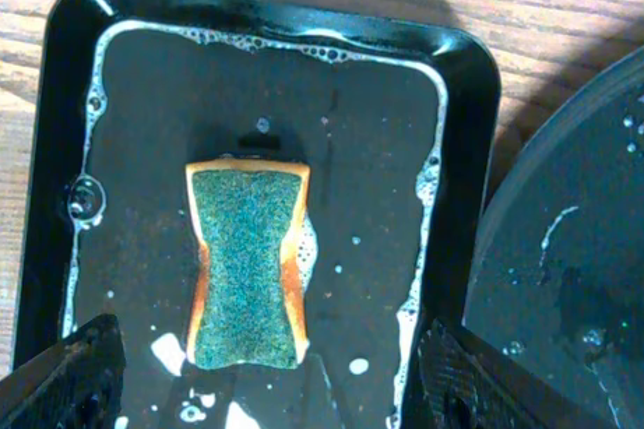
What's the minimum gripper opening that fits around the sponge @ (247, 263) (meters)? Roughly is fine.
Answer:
About 0.04 m.
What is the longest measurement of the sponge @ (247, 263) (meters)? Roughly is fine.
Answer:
About 0.09 m.
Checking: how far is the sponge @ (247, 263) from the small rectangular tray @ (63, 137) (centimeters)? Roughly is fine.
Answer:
About 10 cm.
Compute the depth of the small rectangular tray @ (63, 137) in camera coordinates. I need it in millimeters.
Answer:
About 196 mm.
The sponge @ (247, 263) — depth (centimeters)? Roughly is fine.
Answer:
About 19 cm.
